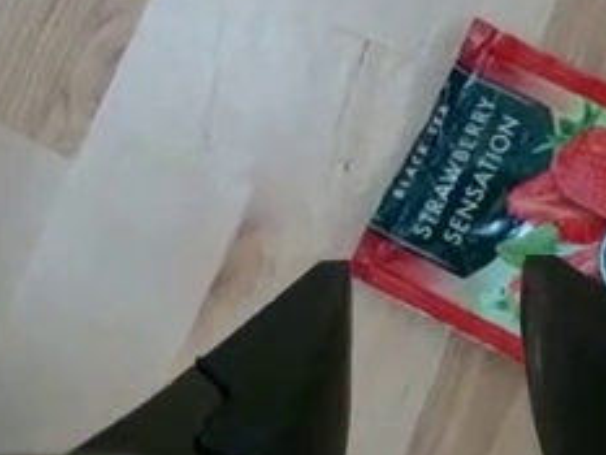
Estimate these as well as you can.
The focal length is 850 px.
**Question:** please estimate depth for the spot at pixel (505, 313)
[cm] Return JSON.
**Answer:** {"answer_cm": 18.6}

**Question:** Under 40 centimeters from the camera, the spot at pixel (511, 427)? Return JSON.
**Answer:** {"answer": true}

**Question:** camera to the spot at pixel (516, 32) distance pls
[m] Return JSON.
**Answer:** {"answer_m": 0.188}

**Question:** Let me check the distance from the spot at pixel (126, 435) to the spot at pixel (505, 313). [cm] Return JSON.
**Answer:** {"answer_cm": 13.3}

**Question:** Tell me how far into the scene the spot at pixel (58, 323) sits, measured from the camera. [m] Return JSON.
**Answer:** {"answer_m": 0.211}

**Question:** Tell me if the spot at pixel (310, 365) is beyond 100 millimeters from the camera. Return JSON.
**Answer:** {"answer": false}

